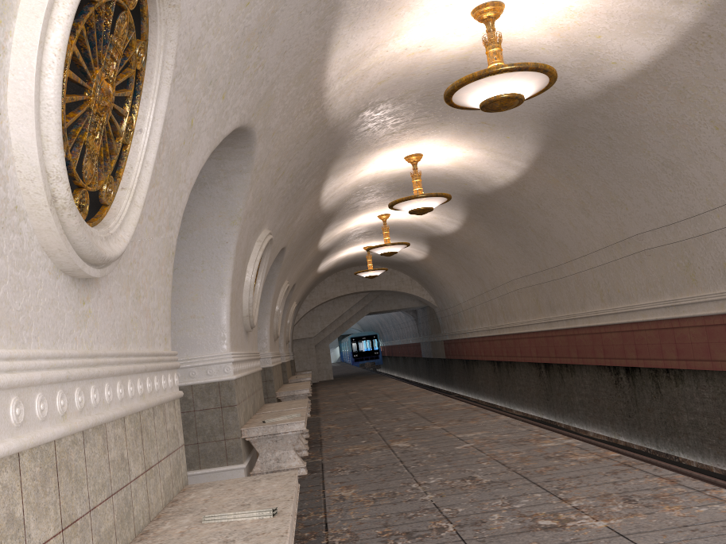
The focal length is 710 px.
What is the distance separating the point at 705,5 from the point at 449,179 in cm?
700

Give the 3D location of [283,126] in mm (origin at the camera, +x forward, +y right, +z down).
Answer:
(6190, -699, -1278)

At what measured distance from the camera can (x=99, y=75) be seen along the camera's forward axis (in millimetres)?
2304

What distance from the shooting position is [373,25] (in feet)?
19.3

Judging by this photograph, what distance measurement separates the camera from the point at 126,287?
2.99m

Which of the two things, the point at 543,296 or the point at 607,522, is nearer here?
the point at 607,522

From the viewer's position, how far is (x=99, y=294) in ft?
8.53

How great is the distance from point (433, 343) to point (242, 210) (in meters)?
22.7

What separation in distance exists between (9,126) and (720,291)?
8.28m

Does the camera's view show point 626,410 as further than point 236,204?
Yes

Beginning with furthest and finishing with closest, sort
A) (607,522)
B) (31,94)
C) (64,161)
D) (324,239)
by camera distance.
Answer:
(324,239), (607,522), (64,161), (31,94)

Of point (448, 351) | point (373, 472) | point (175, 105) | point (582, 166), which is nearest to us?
point (175, 105)

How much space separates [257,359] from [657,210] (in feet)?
18.2

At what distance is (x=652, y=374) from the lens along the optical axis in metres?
10.5

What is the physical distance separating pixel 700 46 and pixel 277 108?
3850 millimetres

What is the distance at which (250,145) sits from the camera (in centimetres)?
565

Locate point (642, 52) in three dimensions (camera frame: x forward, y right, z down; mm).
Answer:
(6889, 2695, -2120)

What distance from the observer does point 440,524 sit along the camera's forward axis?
426 cm

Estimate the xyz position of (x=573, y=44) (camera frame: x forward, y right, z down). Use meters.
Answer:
(7.14, 2.11, -2.28)

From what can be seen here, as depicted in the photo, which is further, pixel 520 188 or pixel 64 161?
pixel 520 188

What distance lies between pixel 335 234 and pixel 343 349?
43749 millimetres

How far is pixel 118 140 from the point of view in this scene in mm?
2671

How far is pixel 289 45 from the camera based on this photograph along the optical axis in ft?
15.9
